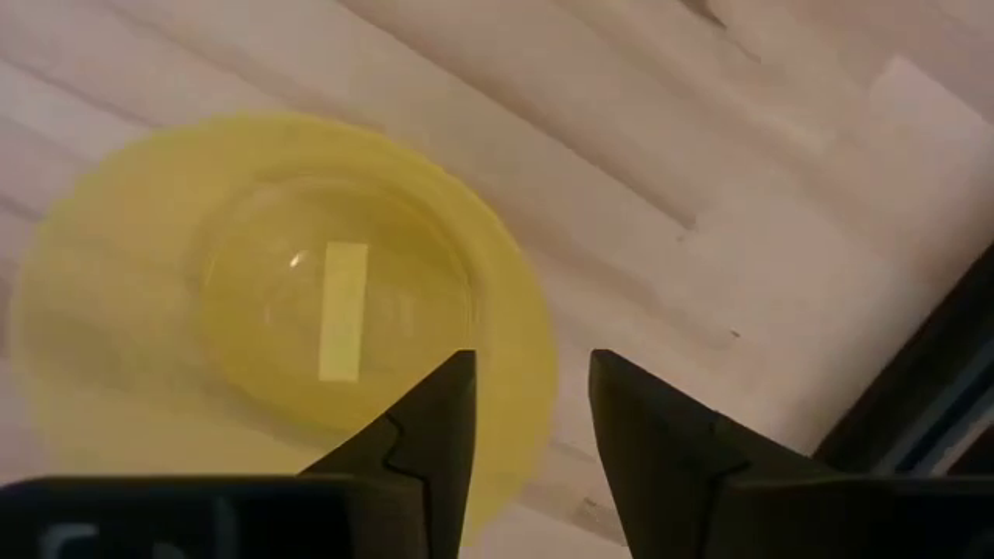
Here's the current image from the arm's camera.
(1) how far is the yellow bowl seen at 249,311 off the gripper centerline, left or right?
Solution: 9.5 centimetres left
(2) How much farther forward along the approach axis is the yellow bowl seen at 249,311 than the fingertips?
Solution: approx. 6.1 centimetres
